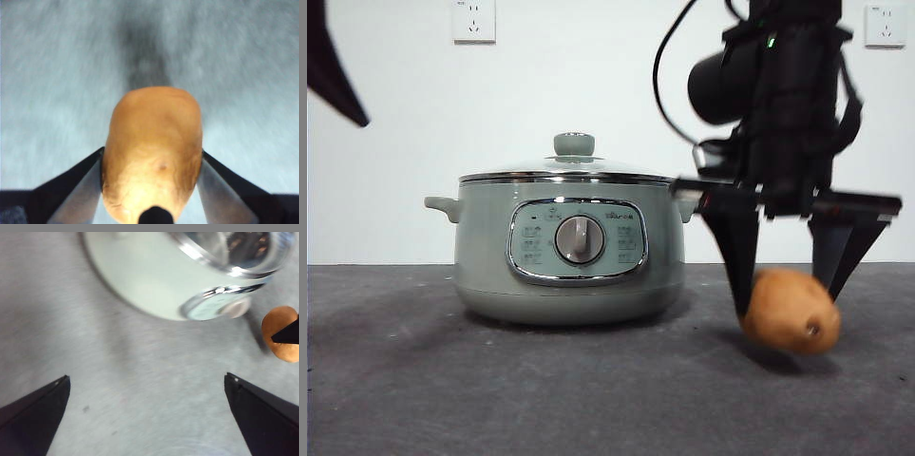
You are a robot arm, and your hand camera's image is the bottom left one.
In your own frame, how far and which ways do you need to move to touch the pot located at 149,274, in millimetres? -> right: 2, then up: 47, then forward: 127
If we only count the gripper's forward direction, how far is the potato located at 275,320 from the fingertips, in millimetres? Digits only. -> 225
What's the lateral misalignment of the potato located at 275,320 relative to the jaws, in millimetres? -> right: 197
